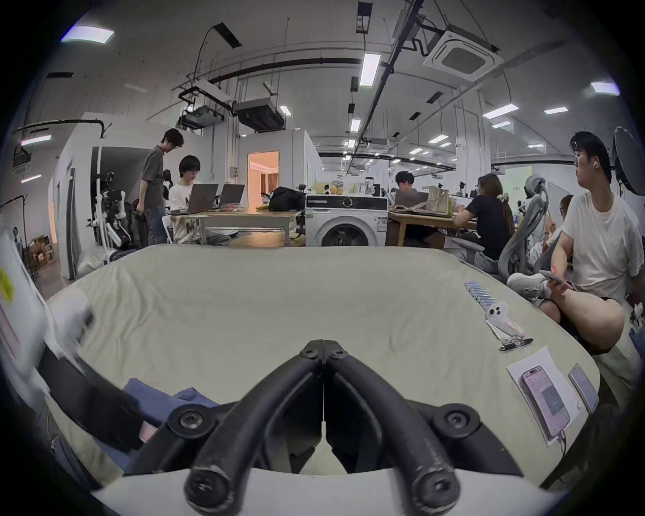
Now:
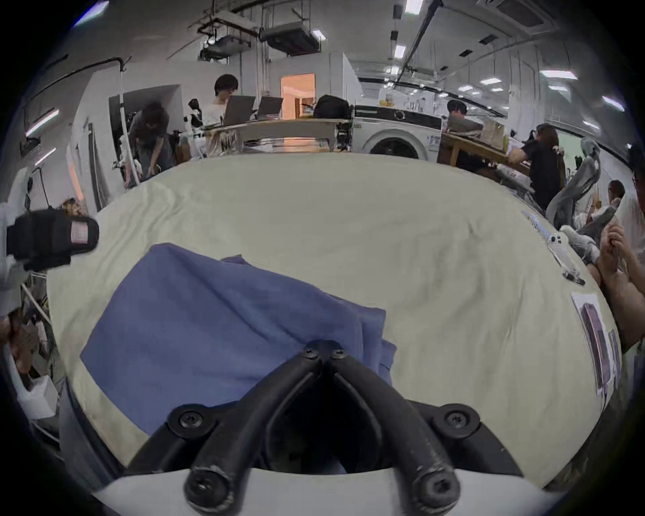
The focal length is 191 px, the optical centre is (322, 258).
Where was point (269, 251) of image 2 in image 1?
[215, 381]
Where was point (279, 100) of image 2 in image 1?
[241, 186]
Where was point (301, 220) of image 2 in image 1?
[240, 352]
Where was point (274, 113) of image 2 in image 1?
[235, 202]
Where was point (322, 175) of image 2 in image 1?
[265, 290]
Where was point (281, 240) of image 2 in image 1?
[223, 372]
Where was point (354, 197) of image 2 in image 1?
[287, 321]
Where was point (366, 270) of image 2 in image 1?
hidden
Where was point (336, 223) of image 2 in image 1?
[267, 355]
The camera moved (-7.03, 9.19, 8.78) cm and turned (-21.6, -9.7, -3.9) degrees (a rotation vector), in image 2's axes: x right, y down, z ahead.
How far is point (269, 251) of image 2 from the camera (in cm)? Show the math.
Match in image 1: (215, 381)
Lens distortion: too large to triangulate
Depth by eye ~ 22.6 cm
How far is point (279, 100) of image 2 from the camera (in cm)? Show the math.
Match in image 1: (241, 186)
Lens distortion: too large to triangulate
Depth by eye ~ 124.0 cm
